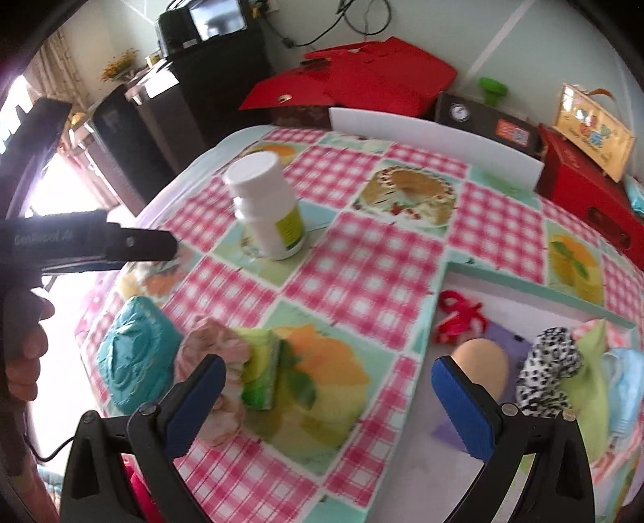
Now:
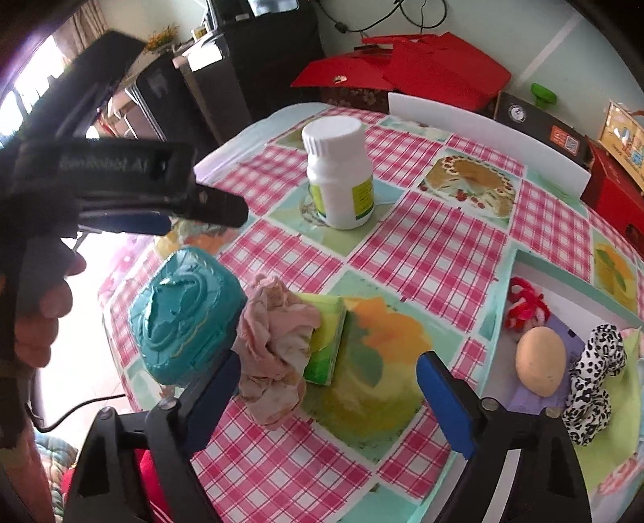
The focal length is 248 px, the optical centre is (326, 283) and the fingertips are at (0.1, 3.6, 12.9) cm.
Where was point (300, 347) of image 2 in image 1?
[230, 380]
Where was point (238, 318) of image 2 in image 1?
[174, 361]
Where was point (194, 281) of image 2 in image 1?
[140, 329]
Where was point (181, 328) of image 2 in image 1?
[135, 371]
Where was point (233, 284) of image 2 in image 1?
[170, 331]
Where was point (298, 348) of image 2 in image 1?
[229, 380]
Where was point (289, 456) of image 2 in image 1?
[245, 473]
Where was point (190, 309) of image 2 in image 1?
[140, 354]
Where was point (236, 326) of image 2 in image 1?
[173, 368]
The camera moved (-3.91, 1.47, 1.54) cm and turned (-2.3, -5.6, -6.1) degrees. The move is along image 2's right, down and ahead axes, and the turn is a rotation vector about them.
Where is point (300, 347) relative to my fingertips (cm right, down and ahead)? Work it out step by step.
Same point in image 1: (230, 380)
Lens distortion: too large to triangulate
Estimated depth ≈ 13.9 cm
Right of the camera = (x − centre x) × depth / focal length = (300 − 326) × 13.9 / 248 = -1.5 cm
Down from the camera = (y − centre y) × depth / focal length = (347 − 283) × 13.9 / 248 = 3.6 cm
Offset = (right, down, depth) − fingertips = (-1.5, 3.6, 13.9) − (0.1, 3.6, 12.9) = (-1.6, 0.0, 1.0) cm
Would closing now pinch that exact spot? maybe
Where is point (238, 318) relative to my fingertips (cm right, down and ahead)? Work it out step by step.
Same point in image 1: (174, 361)
Lens distortion: too large to triangulate
Estimated depth ≈ 13.1 cm
Right of the camera ≈ -4.9 cm
Down from the camera ≈ 2.0 cm
Offset = (right, down, depth) − fingertips = (-4.9, 2.0, 13.1) − (0.1, 3.6, 12.9) = (-5.0, -1.6, 0.2) cm
Would closing now pinch that exact spot? no
